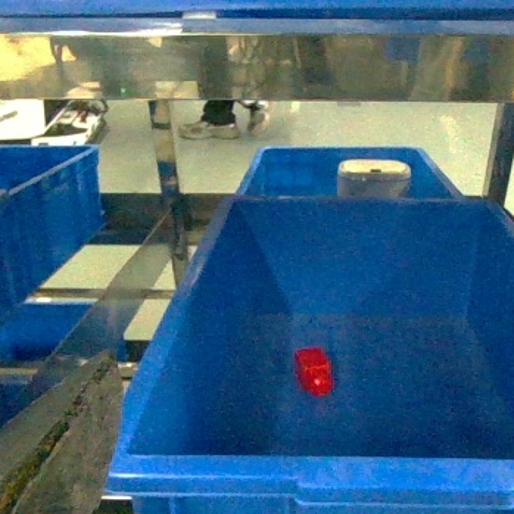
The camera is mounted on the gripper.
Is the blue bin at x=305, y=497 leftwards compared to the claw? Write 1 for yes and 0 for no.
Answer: 1
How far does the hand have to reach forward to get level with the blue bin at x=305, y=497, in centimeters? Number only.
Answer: 13.1
